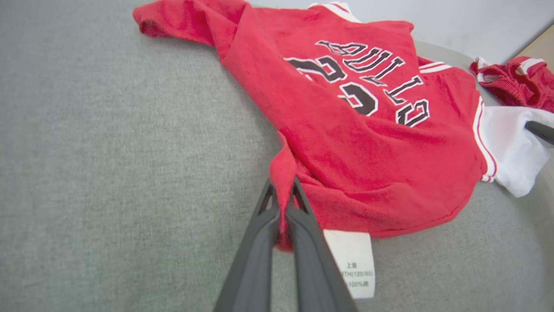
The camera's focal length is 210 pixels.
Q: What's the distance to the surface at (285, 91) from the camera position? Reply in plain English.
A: The range from the camera to the surface at (285, 91) is 15.4 cm.
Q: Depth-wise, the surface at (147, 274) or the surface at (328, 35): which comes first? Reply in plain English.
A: Comparing how far the surface at (147, 274) and the surface at (328, 35) are from the camera, the nearer is the surface at (147, 274).
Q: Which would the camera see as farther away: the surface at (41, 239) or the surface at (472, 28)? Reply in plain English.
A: Measured from the camera, the farther of the surface at (41, 239) and the surface at (472, 28) is the surface at (472, 28).
